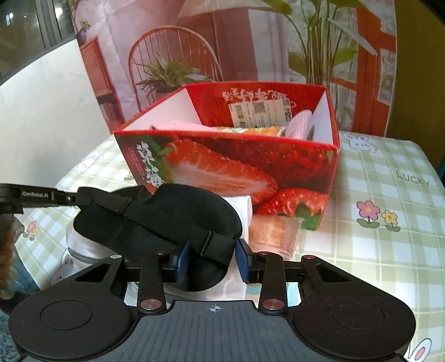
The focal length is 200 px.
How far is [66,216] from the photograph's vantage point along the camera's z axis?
14.54 inches

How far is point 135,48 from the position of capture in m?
0.604

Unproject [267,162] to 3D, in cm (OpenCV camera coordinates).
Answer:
(5.7, -3.3, 21.0)

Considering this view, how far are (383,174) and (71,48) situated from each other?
4.759ft

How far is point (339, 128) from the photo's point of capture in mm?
479

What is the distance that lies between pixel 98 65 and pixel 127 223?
97.8 cm

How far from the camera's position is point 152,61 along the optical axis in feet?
2.056

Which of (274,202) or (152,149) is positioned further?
(152,149)

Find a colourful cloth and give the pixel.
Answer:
(250, 130)

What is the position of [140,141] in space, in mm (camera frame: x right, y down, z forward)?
(-100, -74, 275)

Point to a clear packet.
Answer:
[276,231]

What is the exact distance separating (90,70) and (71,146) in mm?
472

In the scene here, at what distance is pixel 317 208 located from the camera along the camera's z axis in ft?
0.724

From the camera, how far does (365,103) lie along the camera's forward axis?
1.301 ft

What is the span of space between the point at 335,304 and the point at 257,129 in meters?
0.348

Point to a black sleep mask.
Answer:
(172,212)

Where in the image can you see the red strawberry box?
(234, 167)

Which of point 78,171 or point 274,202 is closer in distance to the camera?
point 274,202

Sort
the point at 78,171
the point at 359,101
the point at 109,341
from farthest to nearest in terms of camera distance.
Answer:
the point at 78,171 → the point at 359,101 → the point at 109,341

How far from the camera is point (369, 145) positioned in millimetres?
368

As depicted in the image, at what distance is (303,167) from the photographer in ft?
0.632
